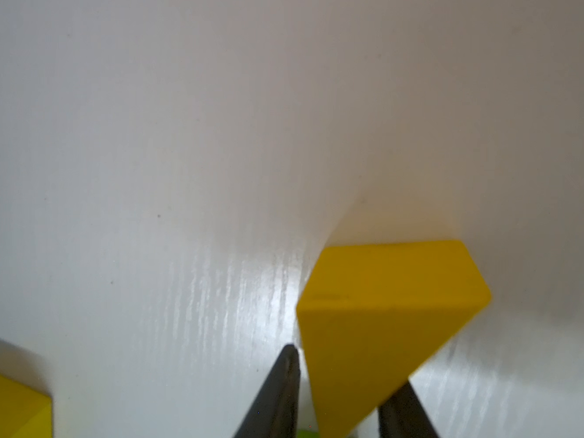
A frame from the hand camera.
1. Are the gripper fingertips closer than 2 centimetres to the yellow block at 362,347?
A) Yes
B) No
B
